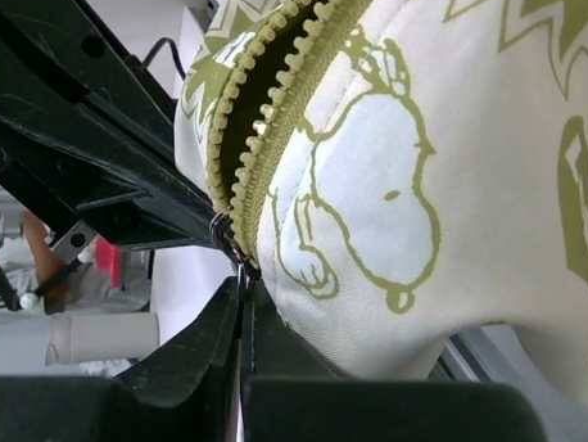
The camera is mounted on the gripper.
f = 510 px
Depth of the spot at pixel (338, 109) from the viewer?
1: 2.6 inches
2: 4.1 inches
2
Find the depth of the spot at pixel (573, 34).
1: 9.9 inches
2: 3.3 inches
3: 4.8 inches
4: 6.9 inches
2
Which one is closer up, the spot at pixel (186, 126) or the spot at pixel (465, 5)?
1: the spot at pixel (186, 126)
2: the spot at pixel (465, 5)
2
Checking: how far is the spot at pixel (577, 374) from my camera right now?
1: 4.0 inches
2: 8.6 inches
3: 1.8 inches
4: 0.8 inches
1
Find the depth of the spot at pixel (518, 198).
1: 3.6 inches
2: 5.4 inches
1
